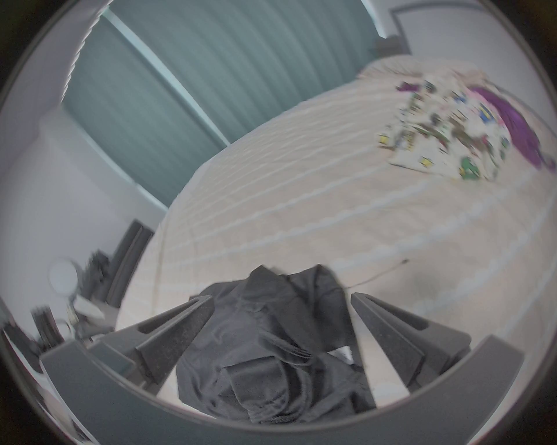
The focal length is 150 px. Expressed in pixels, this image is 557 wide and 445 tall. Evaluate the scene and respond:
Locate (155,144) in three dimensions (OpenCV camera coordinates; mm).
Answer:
(-1415, -901, 1300)

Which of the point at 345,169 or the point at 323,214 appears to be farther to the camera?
the point at 345,169

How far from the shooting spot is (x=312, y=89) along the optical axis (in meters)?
1.023

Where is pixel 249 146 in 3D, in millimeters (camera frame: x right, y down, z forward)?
(-156, -414, 751)

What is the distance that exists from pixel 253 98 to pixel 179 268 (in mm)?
1417

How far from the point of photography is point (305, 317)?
151 millimetres

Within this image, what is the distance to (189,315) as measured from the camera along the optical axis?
0.063 meters

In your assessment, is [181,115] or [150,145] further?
[150,145]

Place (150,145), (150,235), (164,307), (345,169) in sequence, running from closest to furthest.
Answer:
(345,169), (164,307), (150,145), (150,235)

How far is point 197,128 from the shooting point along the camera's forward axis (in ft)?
4.096

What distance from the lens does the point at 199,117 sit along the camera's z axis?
1.160m

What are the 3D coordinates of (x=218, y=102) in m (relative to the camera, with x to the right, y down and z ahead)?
(-0.541, -1.088, 1.081)

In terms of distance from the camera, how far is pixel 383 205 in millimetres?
197

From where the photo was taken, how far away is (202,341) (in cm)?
18.2

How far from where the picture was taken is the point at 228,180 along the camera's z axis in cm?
58.3

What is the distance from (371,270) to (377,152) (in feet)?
0.805

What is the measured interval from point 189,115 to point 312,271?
171.0 cm

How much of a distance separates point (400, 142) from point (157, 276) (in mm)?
777

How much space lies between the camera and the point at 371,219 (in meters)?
0.198

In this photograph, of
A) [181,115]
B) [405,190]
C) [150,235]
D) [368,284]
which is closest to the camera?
[368,284]

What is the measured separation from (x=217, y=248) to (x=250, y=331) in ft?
0.742

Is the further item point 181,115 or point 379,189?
point 181,115

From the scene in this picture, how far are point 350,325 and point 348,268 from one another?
69 millimetres
